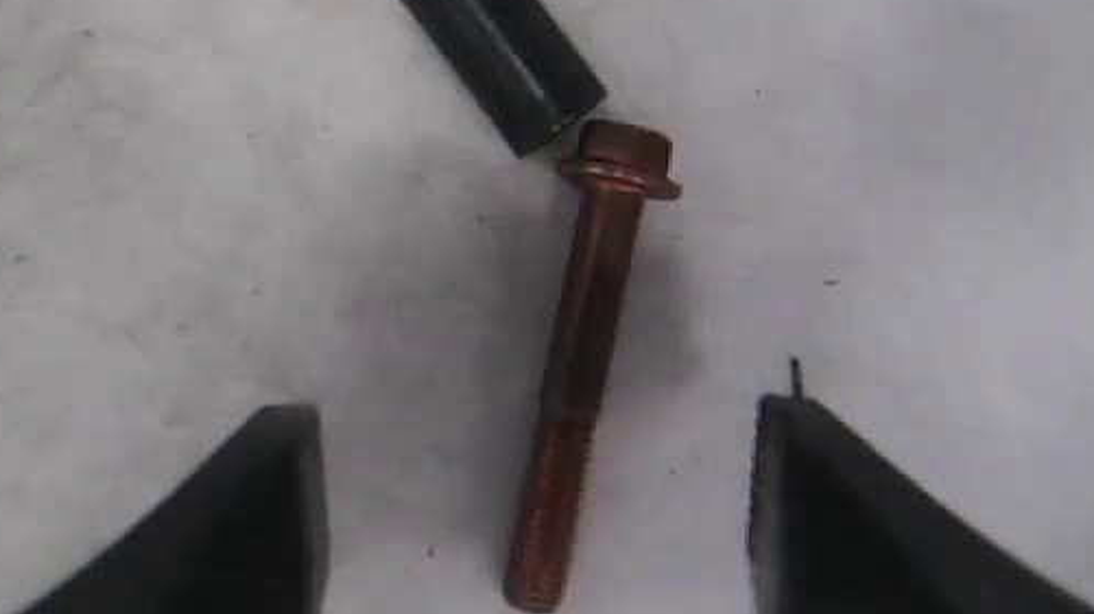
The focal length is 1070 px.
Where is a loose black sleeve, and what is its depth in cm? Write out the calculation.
Pixel: (503, 40)
Edge pixels: (454, 74), (544, 7)
Apparent size = sqrt((544 - 454)^2 + (74 - 7)^2) = 112 px
Real size: about 1.7 cm
Distance from the camera = focal length * real size / apparent size = 1070 * 1.7 / 112 = 16.2 cm
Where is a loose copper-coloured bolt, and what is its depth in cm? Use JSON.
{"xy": [581, 363], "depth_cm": 16.3}
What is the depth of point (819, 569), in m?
0.097
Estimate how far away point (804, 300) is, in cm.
18.0
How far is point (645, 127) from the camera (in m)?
0.179
